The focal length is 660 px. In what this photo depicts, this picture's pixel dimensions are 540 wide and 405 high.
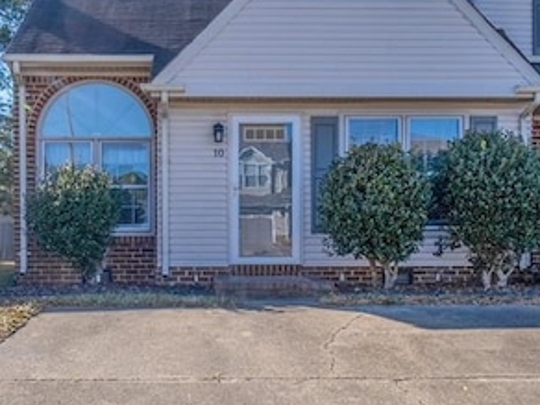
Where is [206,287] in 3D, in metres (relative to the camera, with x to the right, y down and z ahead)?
(-0.92, 1.21, 9.35)

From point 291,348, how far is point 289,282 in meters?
2.76

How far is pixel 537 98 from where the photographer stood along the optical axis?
952 centimetres

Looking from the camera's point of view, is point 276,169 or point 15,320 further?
point 276,169

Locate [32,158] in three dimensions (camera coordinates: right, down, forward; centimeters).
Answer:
(-367, -69, 999)

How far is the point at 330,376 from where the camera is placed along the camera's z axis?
16.5ft

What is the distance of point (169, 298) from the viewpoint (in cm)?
789

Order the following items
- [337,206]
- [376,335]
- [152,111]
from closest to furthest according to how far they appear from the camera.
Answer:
[376,335] < [337,206] < [152,111]

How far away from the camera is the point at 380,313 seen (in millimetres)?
7158

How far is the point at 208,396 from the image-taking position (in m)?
4.57

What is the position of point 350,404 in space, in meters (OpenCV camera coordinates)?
(0.54, 1.35, 4.45)

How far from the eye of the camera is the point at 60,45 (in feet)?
32.4

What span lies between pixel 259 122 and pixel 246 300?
2862mm

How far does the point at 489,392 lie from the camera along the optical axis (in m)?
4.69

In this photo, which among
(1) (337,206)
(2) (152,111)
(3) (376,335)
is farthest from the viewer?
(2) (152,111)

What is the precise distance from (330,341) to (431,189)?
11.6ft

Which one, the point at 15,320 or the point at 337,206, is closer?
the point at 15,320

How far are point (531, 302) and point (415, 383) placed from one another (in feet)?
11.5

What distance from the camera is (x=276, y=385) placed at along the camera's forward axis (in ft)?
15.7

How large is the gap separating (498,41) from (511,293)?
3561mm

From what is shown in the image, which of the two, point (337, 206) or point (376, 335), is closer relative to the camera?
point (376, 335)

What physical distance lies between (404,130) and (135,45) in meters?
4.31

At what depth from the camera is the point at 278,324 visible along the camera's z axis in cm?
667
